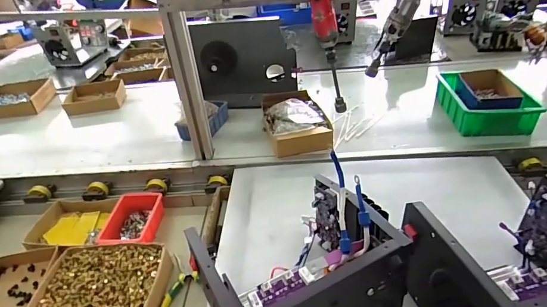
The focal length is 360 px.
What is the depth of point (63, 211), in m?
0.789
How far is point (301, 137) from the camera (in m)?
0.874
